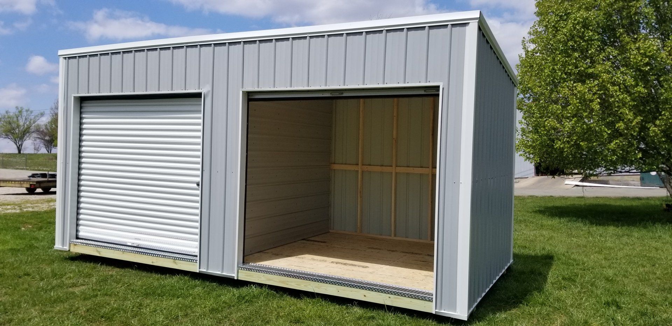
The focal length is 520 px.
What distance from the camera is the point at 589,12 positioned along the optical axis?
40.0 feet

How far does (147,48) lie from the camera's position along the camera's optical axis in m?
5.97

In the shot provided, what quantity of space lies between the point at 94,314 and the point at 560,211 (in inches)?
504

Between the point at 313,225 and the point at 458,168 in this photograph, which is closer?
the point at 458,168

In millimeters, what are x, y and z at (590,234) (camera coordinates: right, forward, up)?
(5068, 10391, -1435)

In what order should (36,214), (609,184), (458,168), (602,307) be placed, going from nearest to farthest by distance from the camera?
(458,168), (602,307), (36,214), (609,184)

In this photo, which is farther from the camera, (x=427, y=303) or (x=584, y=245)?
(x=584, y=245)

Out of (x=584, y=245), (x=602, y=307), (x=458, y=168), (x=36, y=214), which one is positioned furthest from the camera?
(x=36, y=214)

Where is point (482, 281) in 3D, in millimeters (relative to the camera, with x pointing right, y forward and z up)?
(1410, 5023, -1145)

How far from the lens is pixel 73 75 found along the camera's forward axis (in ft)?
21.7

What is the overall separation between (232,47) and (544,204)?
13421 mm

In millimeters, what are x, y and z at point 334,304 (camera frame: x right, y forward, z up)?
(-15, 4945, -1346)

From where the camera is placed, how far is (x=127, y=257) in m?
6.18

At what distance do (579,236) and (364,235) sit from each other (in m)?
4.87

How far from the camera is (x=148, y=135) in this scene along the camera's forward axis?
625cm

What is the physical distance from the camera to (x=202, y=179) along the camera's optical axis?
5652 millimetres

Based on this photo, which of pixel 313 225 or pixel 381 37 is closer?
pixel 381 37

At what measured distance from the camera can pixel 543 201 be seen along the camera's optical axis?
17031 mm

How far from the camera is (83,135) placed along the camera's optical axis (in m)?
6.70

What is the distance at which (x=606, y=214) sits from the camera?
13.8 m

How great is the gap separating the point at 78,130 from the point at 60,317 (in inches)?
116

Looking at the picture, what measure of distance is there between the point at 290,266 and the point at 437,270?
5.93ft

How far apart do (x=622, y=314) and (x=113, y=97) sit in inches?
241
